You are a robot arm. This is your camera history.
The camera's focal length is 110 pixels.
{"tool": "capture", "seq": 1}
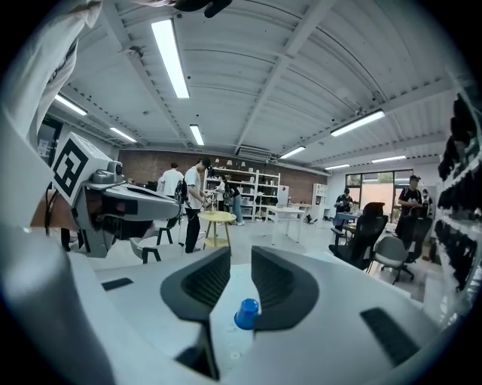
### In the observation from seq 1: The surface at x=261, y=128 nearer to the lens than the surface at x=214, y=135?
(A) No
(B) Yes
(B) Yes

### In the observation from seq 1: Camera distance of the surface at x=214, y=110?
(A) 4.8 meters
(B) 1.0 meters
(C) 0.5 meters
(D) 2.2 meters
(D) 2.2 meters

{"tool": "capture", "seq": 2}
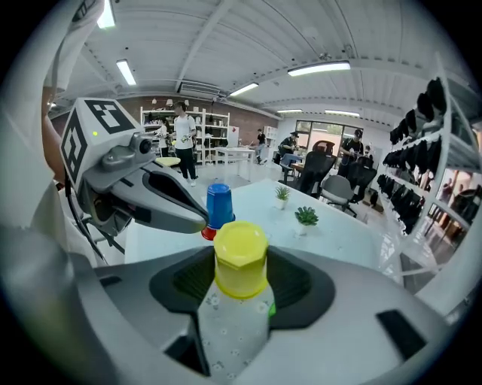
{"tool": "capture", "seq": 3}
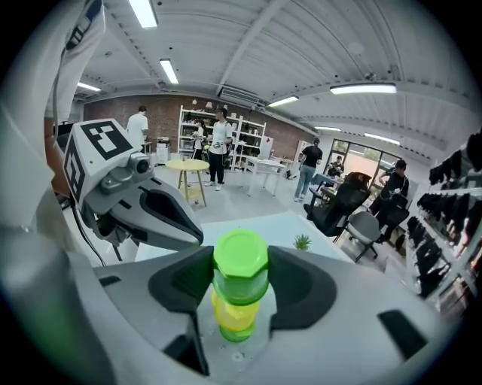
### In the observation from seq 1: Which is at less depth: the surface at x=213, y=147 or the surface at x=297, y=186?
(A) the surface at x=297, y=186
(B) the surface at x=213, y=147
(B) the surface at x=213, y=147

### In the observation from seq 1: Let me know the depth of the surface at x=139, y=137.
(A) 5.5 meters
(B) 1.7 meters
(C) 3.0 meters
(C) 3.0 meters

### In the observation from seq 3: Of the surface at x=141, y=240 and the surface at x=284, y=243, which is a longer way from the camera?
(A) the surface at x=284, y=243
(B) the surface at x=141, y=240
(A) the surface at x=284, y=243

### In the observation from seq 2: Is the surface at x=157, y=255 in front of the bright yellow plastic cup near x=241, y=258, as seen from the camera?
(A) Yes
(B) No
(B) No

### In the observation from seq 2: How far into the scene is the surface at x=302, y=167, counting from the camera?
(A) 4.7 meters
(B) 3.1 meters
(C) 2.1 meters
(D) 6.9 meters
(C) 2.1 meters

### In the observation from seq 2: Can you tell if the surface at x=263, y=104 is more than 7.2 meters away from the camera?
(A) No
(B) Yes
(A) No

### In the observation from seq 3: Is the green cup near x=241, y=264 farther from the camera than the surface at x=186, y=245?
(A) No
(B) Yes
(A) No

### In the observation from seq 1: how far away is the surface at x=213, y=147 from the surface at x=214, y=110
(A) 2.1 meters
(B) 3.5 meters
(A) 2.1 meters

